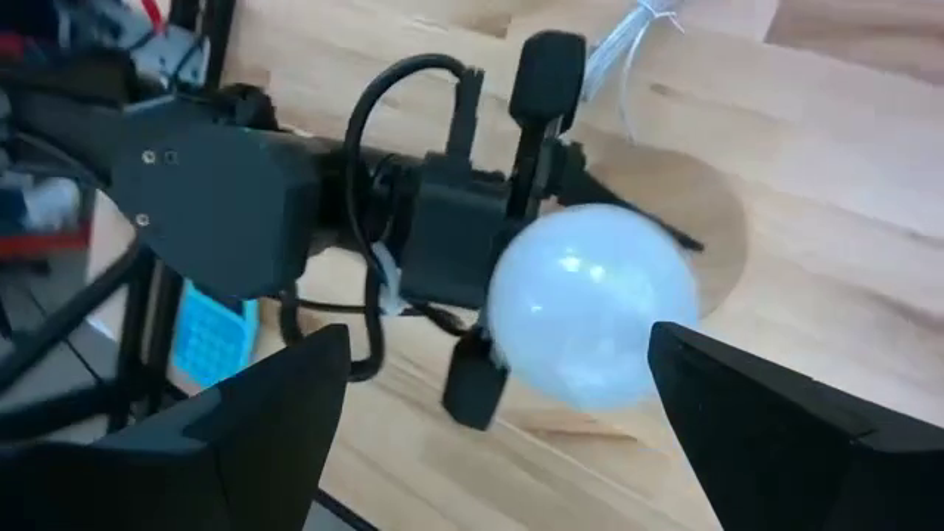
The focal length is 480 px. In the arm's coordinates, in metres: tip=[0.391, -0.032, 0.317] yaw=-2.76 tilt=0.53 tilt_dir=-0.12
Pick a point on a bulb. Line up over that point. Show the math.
Bulb: at (592, 307)
Where the gripper would land: (661, 249)
Error right in the picture ≈ 0.011 m, after correcting for the viewing angle (in raw pixels, the point is left of the landing spot)
Error up in the picture ≈ 0.006 m, after correcting for the viewing angle (in raw pixels, the point is below the landing spot)
Picture right, in the arm's axes = (cos(yaw), sin(yaw)) = (cos(-2.76), sin(-2.76)) = (-0.928, -0.372)
Picture up, in the arm's axes = (-sin(yaw), cos(yaw)) = (0.372, -0.928)
Move = error right × picture right + error up × picture up = 0.011 × (-0.928, -0.372) + 0.006 × (0.372, -0.928) = (-0.008, -0.010) m
Target = tip + move = (0.391, -0.032) + (-0.008, -0.010) = (0.383, -0.042) m
Distance to move = √((-0.008)² + (-0.010)²) = 0.013 m
Lined up before moving (within 0.02 m)? 0.013 < 0.02, so yes
